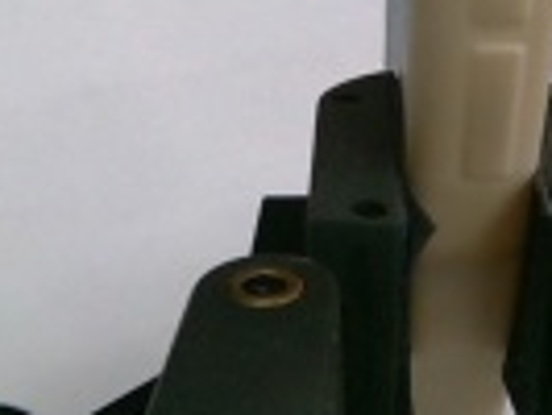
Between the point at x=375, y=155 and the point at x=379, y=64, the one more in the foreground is the point at x=375, y=155.
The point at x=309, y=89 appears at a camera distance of 39.5 centimetres.
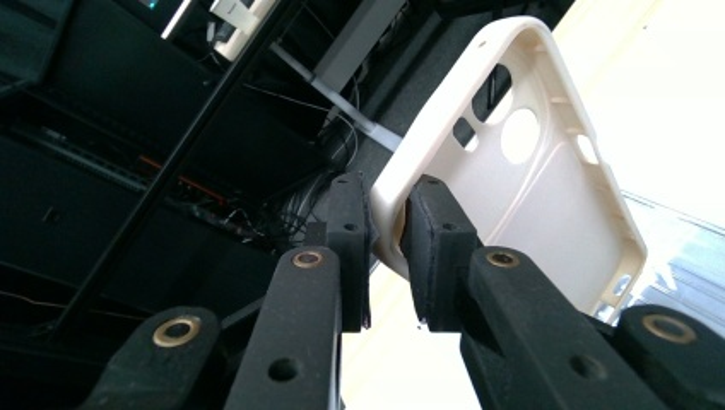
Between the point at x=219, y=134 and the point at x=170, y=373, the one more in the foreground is the point at x=170, y=373.
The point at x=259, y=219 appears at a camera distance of 180.3 centimetres.
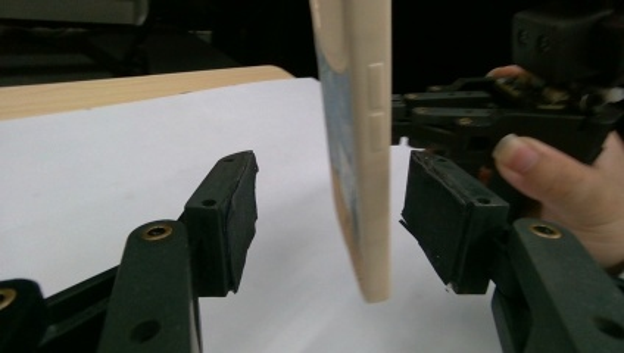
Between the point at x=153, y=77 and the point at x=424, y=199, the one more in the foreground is the point at x=424, y=199.
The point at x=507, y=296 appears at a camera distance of 7.1 centimetres.
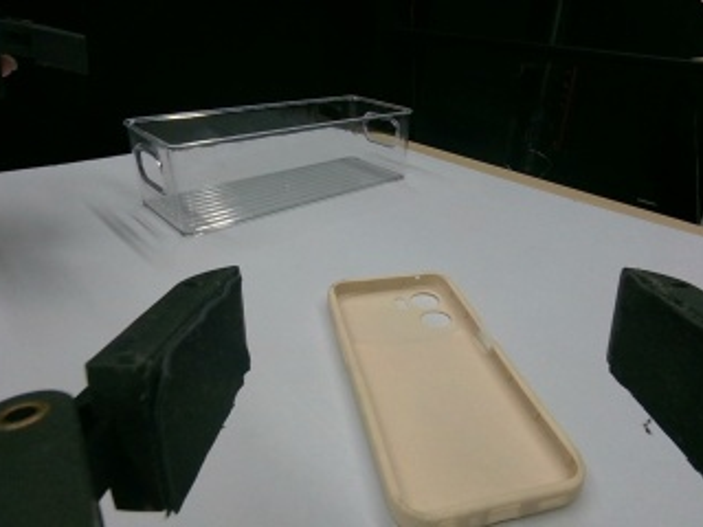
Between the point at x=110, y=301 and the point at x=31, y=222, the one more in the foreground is the point at x=110, y=301.
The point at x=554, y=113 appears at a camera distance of 197.8 centimetres.
